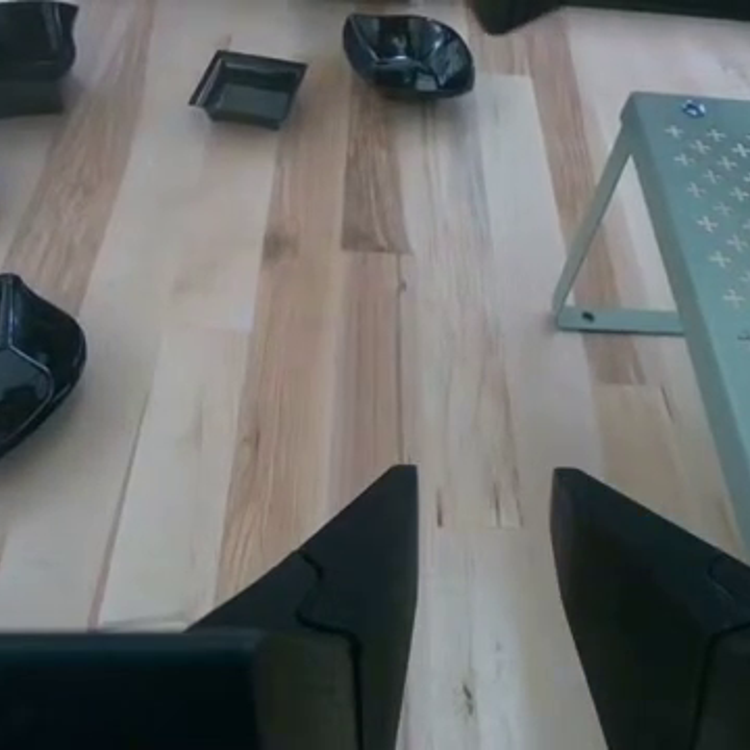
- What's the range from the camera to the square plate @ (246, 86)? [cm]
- Roughly 44.3cm from the viewpoint.
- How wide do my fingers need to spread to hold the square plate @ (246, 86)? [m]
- It measures about 0.060m.
